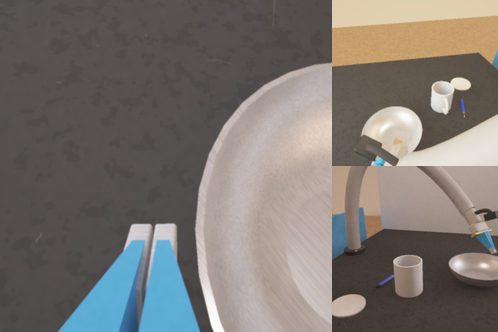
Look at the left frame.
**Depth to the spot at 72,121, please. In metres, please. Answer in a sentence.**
The image puts the spot at 72,121 at a depth of 0.187 m.

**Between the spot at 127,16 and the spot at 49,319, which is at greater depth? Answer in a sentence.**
Of the spot at 127,16 and the spot at 49,319, the camera is farther from the spot at 127,16.

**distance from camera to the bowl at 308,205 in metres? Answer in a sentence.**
The distance from the camera to the bowl at 308,205 is 0.170 m.

